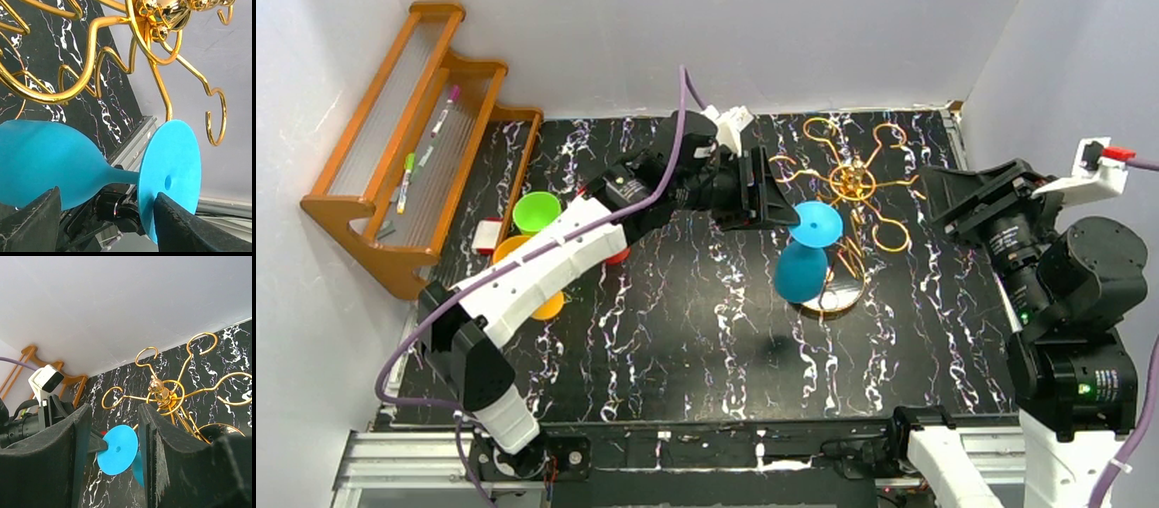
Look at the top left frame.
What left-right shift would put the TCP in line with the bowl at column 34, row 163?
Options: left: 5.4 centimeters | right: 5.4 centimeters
left: 5.4 centimeters
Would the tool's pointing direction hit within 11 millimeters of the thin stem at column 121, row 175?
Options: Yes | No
No
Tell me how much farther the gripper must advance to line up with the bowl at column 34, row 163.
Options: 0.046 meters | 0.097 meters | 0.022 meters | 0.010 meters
0.046 meters
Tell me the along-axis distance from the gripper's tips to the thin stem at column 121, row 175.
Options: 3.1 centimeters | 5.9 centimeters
3.1 centimeters
